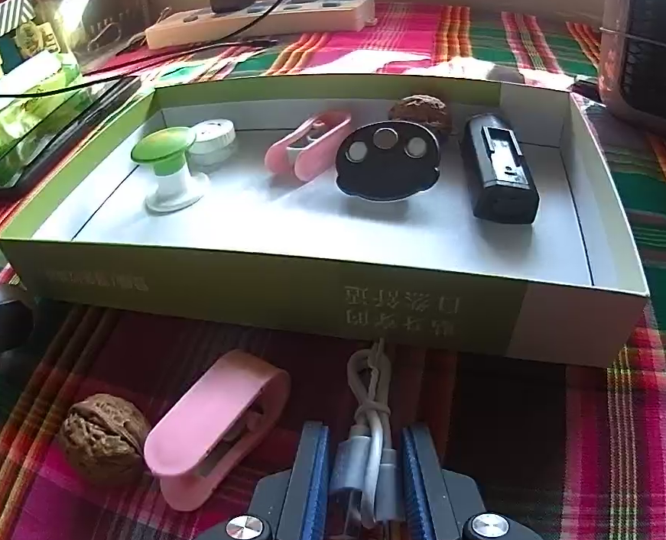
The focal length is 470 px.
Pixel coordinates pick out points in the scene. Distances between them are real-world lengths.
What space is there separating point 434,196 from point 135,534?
17.7 centimetres

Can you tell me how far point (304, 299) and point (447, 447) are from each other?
6.1 centimetres

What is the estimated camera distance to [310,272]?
134 mm

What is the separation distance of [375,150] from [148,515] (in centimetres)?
16.9

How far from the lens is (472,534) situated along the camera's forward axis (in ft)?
0.229

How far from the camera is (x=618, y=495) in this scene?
10.6cm

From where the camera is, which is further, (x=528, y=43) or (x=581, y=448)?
(x=528, y=43)

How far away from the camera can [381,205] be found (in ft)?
0.672

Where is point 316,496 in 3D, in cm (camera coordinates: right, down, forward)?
(-0.4, 4.4, 8.5)

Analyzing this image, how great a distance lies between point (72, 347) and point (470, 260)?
163 mm

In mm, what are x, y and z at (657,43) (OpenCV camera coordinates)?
(185, -140, 204)

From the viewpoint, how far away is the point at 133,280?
0.158m

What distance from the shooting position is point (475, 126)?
0.693 ft

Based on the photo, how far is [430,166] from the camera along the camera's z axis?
199 mm

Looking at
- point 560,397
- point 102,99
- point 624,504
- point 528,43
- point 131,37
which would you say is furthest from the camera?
point 131,37

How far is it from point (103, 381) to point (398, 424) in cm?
10.7

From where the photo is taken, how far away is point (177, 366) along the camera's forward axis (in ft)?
0.514

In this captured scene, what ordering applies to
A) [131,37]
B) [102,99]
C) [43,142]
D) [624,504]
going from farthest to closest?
[131,37] > [102,99] > [43,142] > [624,504]

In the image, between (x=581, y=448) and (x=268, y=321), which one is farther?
(x=268, y=321)

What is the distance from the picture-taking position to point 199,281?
149mm

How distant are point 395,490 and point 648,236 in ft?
0.549

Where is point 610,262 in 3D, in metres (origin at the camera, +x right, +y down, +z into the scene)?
(0.096, -0.005, 0.144)
